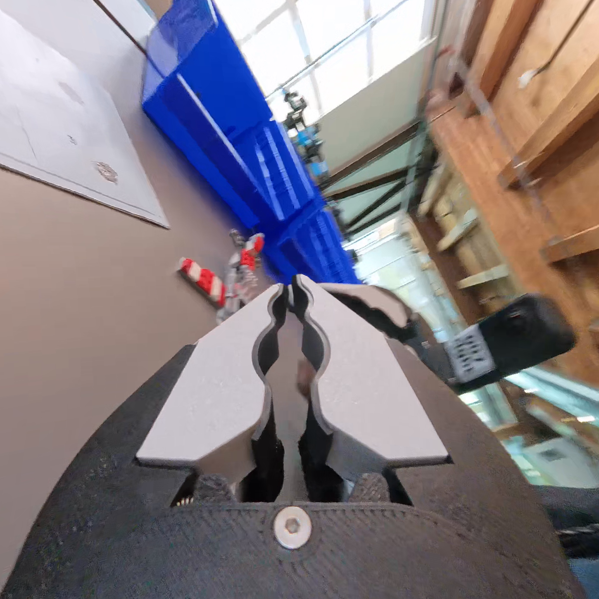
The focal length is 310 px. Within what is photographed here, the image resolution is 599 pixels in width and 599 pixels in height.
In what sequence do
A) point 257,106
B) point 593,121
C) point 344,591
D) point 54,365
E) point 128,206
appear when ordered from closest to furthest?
1. point 344,591
2. point 54,365
3. point 128,206
4. point 257,106
5. point 593,121

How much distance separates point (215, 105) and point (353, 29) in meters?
3.797

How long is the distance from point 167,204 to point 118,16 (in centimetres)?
30.3

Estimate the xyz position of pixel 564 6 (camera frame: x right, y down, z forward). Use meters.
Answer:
(2.342, -2.586, 2.996)

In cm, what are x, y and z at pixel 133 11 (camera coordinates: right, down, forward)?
(-23.4, -40.0, 45.5)

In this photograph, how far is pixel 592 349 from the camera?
168.17 inches

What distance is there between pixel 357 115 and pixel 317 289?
5279 millimetres

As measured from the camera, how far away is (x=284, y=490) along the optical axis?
218 mm

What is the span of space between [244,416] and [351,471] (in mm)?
27

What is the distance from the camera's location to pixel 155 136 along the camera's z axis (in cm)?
31.1

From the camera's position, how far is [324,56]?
3450mm

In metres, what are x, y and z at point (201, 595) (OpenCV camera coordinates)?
(-0.014, 0.041, 0.041)

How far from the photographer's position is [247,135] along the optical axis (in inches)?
23.26

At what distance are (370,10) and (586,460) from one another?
6.794 metres

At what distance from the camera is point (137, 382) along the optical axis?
0.147 m

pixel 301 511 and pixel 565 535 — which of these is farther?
pixel 565 535

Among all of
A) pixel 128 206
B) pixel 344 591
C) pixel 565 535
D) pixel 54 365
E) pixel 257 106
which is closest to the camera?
pixel 344 591

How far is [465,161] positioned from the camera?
15.732ft

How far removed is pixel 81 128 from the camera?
0.206m

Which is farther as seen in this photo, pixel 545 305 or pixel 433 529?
pixel 545 305

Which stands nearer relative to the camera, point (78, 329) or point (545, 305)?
point (78, 329)

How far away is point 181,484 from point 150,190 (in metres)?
0.247

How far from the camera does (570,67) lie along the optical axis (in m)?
3.193
